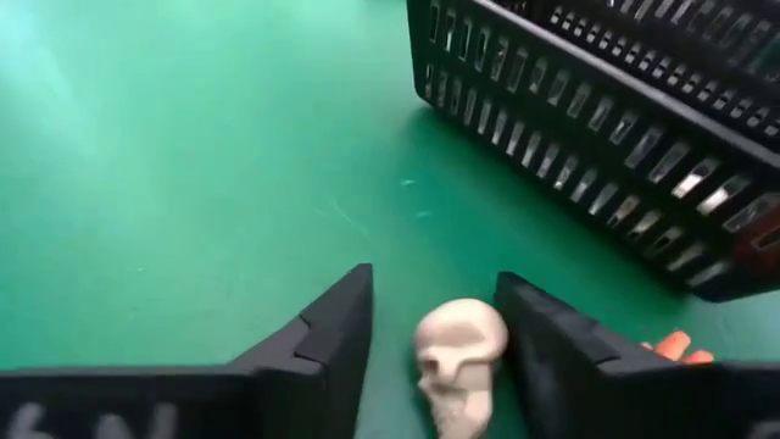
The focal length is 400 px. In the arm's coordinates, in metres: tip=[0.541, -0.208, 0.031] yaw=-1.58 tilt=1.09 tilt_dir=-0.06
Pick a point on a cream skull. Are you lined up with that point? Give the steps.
Cream skull: at (461, 348)
Spot straight below the gripper: (427, 292)
Error right in the image ≈ 0.005 m
Error up in the image ≈ -0.021 m
Image right, in the arm's axes = (cos(yaw), sin(yaw)) = (cos(-1.58), sin(-1.58)) = (-0.009, -1.000)
Image up, in the arm's axes = (-sin(yaw), cos(yaw)) = (1.000, -0.009)
Move = error right * image right + error up * image up = 0.005 * (-0.009, -1.000) + (-0.021) * (1.000, -0.009) = (-0.021, -0.005) m
Target = tip + move = (0.541, -0.208) + (-0.021, -0.005) = (0.520, -0.213) m
Length of the move = sqrt((-0.021)^2 + (-0.005)^2) = 0.022 m
Lined up (within 0.02 m)? 0.022 >= 0.02, so no
